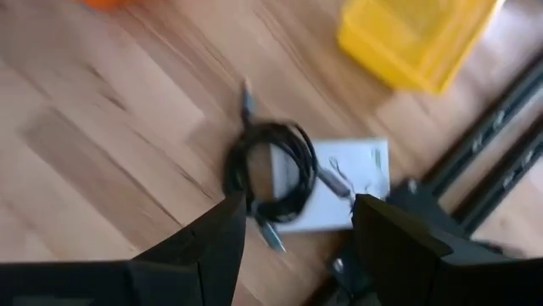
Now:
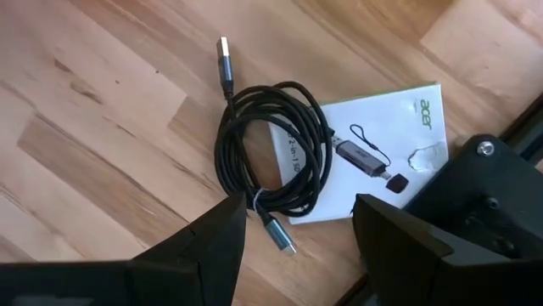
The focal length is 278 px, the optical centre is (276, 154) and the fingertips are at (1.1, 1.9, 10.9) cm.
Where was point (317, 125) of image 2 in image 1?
[309, 154]
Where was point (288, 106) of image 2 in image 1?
[290, 137]
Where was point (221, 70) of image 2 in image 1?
[242, 104]
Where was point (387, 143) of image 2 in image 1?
[352, 174]
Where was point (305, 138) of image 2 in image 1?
[300, 161]
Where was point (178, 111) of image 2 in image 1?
[195, 128]
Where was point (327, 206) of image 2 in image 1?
[305, 219]
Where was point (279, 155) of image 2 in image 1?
[276, 174]
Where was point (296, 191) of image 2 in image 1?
[288, 200]
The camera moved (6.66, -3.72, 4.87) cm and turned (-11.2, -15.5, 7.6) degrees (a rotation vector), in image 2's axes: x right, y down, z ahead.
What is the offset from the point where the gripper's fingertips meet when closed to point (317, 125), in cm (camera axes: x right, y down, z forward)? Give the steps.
Same point in image 1: (309, 154)
Lens distortion: small
With the camera's turn undone = (309, 154) rotated by (11.2, 15.5, -7.6) degrees = (387, 87)
Parallax in x = 387 − 317 = 70 px
Pixels from centre = 387 − 276 = 111 px
Depth = (focal length × move right − pixels from centre × move ahead) ÷ parallax = (278 × 6.66 − 111 × 4.87) ÷ 70 = (1851.48 − 540.57) ÷ 70 = 1310.91 ÷ 70 = 18.7 cm
Right of the camera = (x − centre x) × depth ÷ focal length = (317 − 276) × 18.7 ÷ 278 = 2.8 cm
Down from the camera = (y − centre y) × depth ÷ focal length = (125 − 154) × 18.7 ÷ 278 = -2.0 cm
Offset = (right, down, depth) − fingertips = (2.8, -2.0, 18.7) − (1.1, 1.9, 10.9) = (1.7, -3.9, 7.8) cm
Would the fingertips close on that exact spot? no
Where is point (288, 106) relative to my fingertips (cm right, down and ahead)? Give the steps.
Same point in image 1: (290, 137)
Lens distortion: small
With the camera's turn undone = (290, 137) rotated by (11.2, 15.5, -7.6) degrees = (364, 71)
Parallax in x = 364 − 288 = 76 px
Pixels from centre = 364 − 276 = 88 px
Depth = (focal length × move right − pixels from centre × move ahead) ÷ parallax = (278 × 6.66 − 88 × 4.87) ÷ 76 = (1851.48 − 428.56) ÷ 76 = 1422.92 ÷ 76 = 18.7 cm
Right of the camera = (x − centre x) × depth ÷ focal length = (288 − 276) × 18.7 ÷ 278 = 0.8 cm
Down from the camera = (y − centre y) × depth ÷ focal length = (106 − 154) × 18.7 ÷ 278 = -3.2 cm
Offset = (right, down, depth) − fingertips = (0.8, -3.2, 18.7) − (1.1, 1.9, 10.9) = (-0.3, -5.1, 7.8) cm
Would the fingertips close on that exact spot? no
